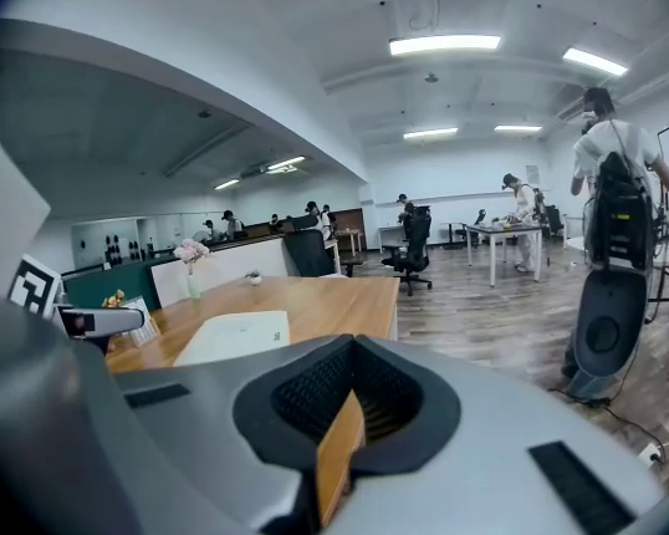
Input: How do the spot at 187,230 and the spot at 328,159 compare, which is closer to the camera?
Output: The spot at 328,159.
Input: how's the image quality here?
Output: It's brightly lit from the ceiling but a bit soft, with strong wide-angle distortion.
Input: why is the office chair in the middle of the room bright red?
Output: It isn't, it's black.
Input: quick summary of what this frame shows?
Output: A wide-angle view past a grey and black gripper of a wooden desk in a bright room with a wood-look floor, where several people stand or work at tables.
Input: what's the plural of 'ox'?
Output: oxen
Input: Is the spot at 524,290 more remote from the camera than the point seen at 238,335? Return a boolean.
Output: True
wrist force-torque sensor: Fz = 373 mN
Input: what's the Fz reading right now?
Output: 373 mN
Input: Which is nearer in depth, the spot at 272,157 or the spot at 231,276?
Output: The spot at 231,276.
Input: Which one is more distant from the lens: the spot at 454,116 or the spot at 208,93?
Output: The spot at 454,116.
